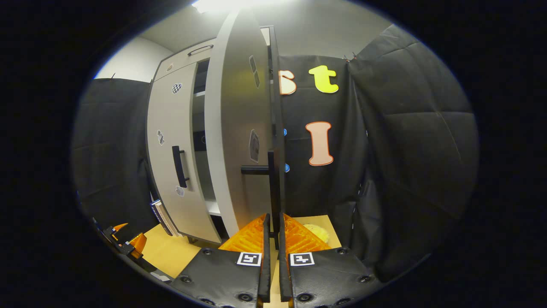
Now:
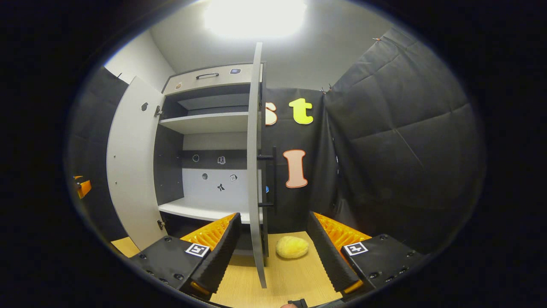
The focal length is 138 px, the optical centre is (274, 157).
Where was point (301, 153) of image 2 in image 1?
[327, 125]
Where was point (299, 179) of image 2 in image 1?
[324, 155]
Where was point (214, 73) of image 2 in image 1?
[207, 46]
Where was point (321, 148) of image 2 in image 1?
[348, 121]
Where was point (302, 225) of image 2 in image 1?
[324, 208]
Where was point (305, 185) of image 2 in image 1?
[331, 163]
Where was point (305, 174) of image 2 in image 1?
[331, 150]
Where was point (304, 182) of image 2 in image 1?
[329, 159]
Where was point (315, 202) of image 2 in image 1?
[339, 182]
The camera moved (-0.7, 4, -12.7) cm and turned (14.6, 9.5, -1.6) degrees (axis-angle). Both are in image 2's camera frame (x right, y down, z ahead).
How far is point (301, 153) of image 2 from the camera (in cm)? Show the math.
Match in image 1: (327, 125)
Lens distortion: too large to triangulate
Depth by eye ≈ 106.9 cm
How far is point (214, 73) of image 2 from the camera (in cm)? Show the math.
Match in image 1: (207, 46)
Lens distortion: too large to triangulate
Depth by eye ≈ 47.9 cm
